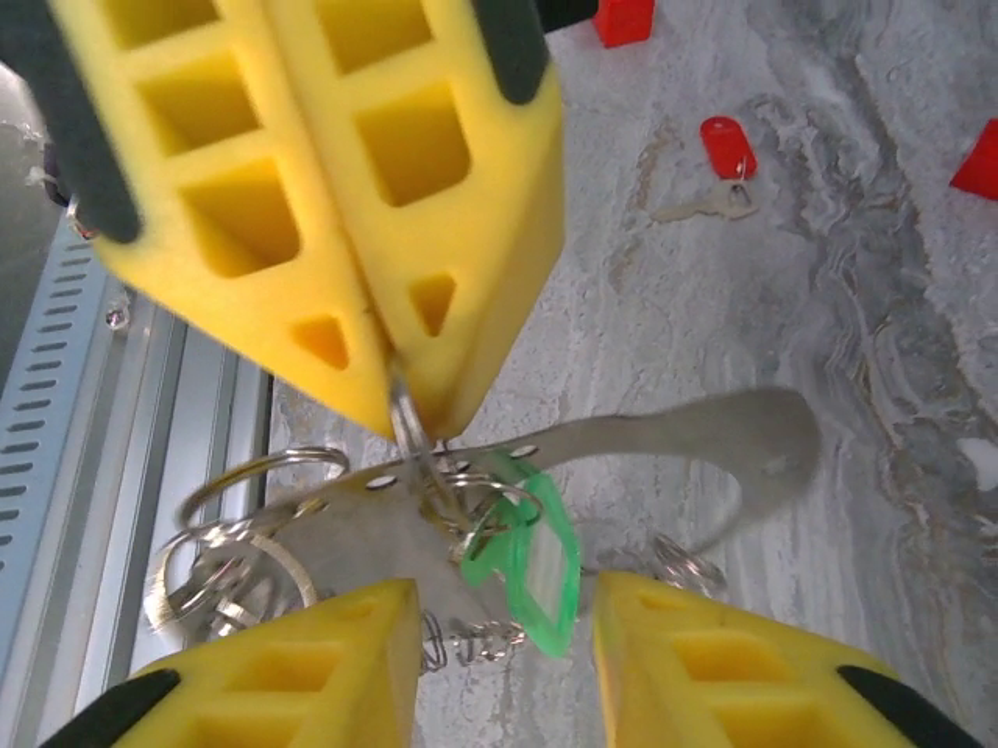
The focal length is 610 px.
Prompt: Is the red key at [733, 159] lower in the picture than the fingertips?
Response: no

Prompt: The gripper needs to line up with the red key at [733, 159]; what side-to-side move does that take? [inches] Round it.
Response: right 5 in

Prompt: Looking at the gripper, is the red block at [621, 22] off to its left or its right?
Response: right

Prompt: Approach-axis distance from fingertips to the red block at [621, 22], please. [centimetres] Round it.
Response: 35 cm

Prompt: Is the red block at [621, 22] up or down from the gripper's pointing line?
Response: up

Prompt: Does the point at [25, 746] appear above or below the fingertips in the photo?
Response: below

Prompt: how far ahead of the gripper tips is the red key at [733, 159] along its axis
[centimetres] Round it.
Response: 27 cm

